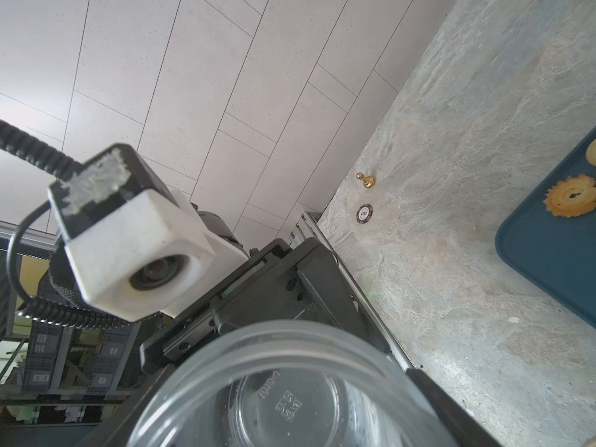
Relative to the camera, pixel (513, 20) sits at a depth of 401 mm.
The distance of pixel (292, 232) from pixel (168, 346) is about 614 mm.
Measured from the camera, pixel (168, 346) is 136 mm away.
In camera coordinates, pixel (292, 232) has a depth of 746 mm.
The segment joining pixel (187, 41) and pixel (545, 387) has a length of 691 mm.
